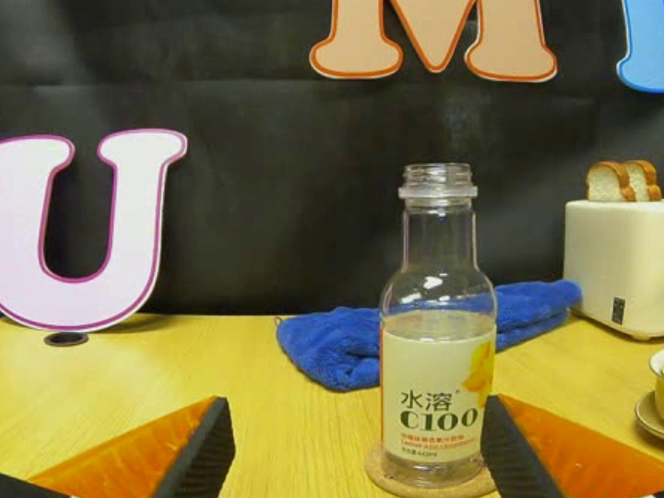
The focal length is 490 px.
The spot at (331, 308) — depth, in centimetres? 63.1 cm
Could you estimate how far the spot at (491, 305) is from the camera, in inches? 8.6 in
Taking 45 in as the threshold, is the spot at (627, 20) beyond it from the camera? Nope
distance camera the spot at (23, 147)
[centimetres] 52.9 cm
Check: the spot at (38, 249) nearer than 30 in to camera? Yep
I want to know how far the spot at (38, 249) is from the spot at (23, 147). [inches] 6.2 in
